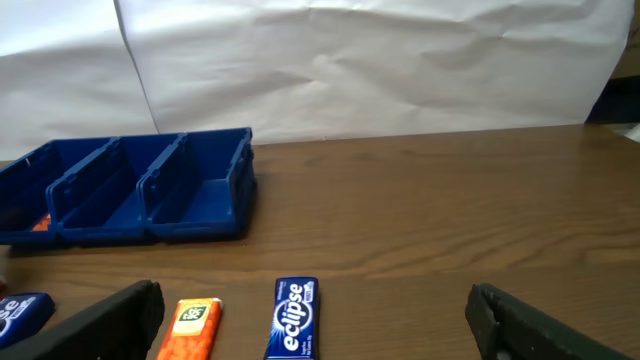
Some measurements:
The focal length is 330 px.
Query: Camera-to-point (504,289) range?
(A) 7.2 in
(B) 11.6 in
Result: B
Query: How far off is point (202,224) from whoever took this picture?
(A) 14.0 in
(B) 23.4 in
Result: A
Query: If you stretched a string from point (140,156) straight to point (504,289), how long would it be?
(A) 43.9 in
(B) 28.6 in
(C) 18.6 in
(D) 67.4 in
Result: C
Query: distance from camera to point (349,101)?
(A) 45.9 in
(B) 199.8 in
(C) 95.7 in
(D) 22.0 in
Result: D
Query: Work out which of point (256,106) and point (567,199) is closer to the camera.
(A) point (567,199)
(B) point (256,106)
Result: A
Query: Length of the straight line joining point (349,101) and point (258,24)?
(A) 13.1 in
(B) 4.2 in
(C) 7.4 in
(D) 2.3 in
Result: C
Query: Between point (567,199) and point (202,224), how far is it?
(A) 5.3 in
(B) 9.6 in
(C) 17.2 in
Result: C
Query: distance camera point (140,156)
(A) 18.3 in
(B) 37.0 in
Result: A
